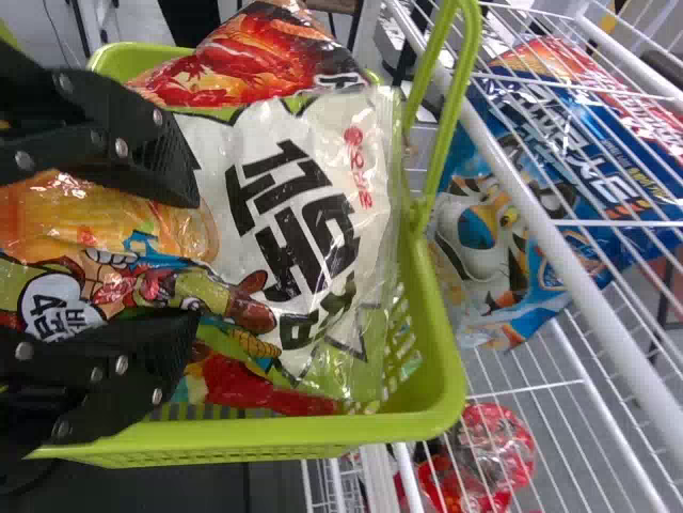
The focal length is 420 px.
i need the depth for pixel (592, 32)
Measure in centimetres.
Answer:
~46.5 centimetres
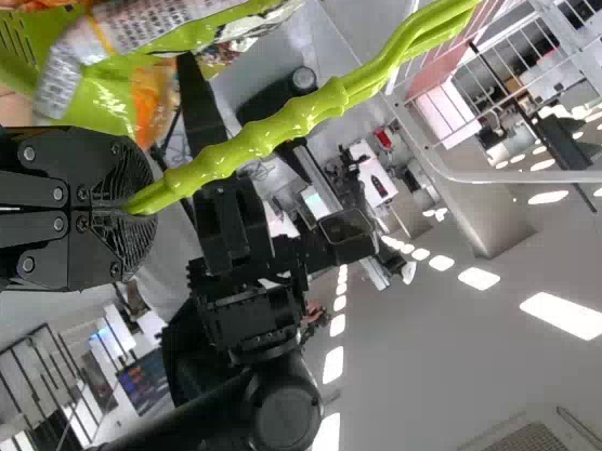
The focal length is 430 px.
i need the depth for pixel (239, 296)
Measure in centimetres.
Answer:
~35.5 centimetres
